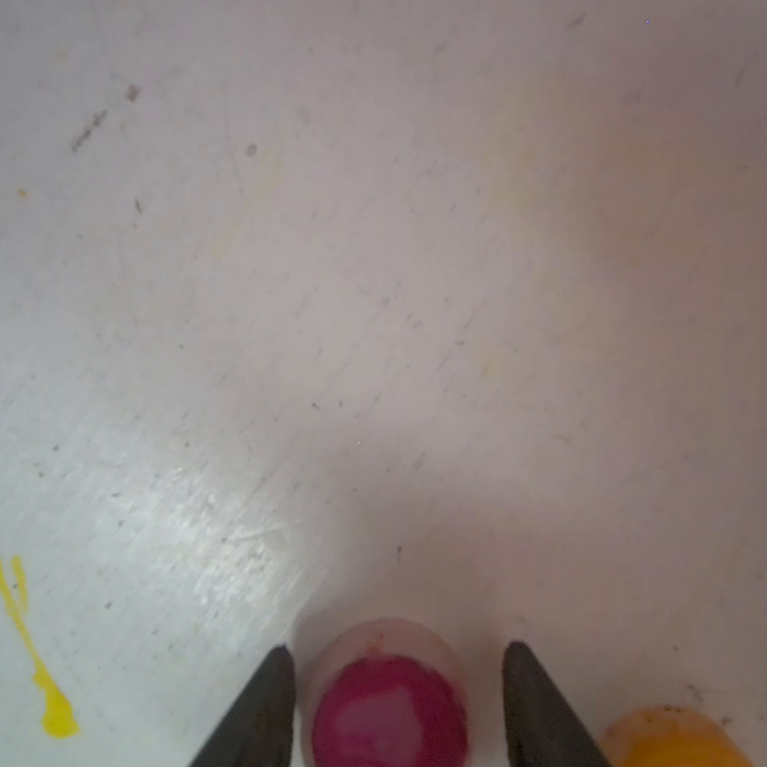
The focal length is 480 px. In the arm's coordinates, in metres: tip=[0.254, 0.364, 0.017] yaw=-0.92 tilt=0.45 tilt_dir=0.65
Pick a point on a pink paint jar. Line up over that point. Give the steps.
Pink paint jar: pixel (385, 700)
Where the gripper would land: (405, 671)
Error right in the picture ≈ -0.004 m
Error up in the picture ≈ 0.002 m
Picture right, in the arm's axes = (cos(yaw), sin(yaw)) = (cos(-0.92), sin(-0.92)) = (0.606, -0.796)
Picture up, in the arm's axes = (-sin(yaw), cos(yaw)) = (0.796, 0.606)
Move = error right × picture right + error up × picture up = -0.004 × (0.606, -0.796) + 0.002 × (0.796, 0.606) = (-0.001, 0.004) m
Goal = tip + move = (0.254, 0.364) + (-0.001, 0.004) = (0.253, 0.368) m
Distance to move = √((-0.001)² + 0.004²) = 0.004 m
Lined up already (within 0.02 m)? 0.004 < 0.02, so yes
